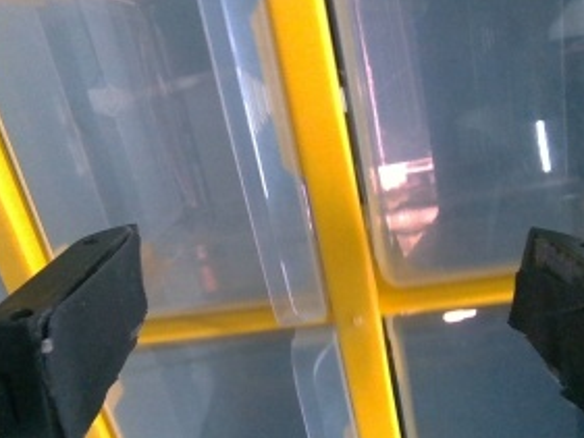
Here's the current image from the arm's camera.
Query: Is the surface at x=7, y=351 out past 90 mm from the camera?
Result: No
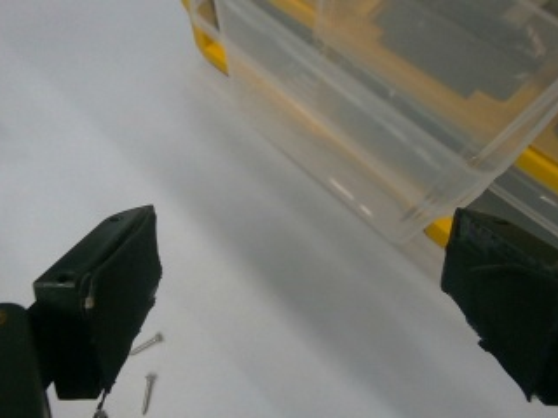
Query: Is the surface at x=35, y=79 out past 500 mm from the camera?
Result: No
